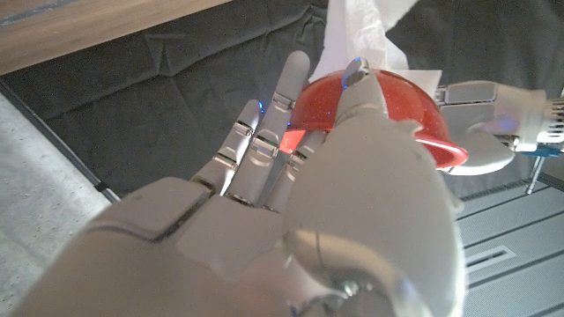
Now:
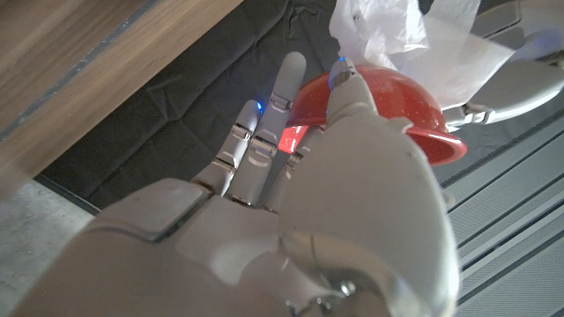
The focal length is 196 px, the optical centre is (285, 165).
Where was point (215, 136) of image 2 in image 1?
[203, 106]
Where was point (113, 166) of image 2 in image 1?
[86, 98]
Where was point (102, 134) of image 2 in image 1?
[84, 61]
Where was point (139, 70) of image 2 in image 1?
[144, 15]
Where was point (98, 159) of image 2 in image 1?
[71, 85]
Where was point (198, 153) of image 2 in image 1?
[181, 116]
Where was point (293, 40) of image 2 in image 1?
[303, 44]
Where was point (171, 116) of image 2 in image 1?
[163, 70]
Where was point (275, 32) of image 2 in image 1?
[288, 30]
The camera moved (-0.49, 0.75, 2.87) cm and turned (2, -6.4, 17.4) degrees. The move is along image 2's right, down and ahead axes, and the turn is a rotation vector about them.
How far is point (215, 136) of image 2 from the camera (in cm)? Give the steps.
Same point in image 1: (203, 106)
Lens distortion: small
With the camera's turn undone = (203, 106) rotated by (-2, 6.4, -17.4) degrees = (216, 138)
Parallax in y = 138 - 136 = 2 px, too small to triangulate
Estimated depth ≈ 56.2 cm
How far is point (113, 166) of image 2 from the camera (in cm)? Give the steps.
Same point in image 1: (86, 98)
Lens distortion: small
With the camera's turn undone = (86, 98) rotated by (-2, 6.4, -17.4) degrees = (118, 164)
Parallax in x = 118 - 113 = 5 px, too small to triangulate
Estimated depth ≈ 54.7 cm
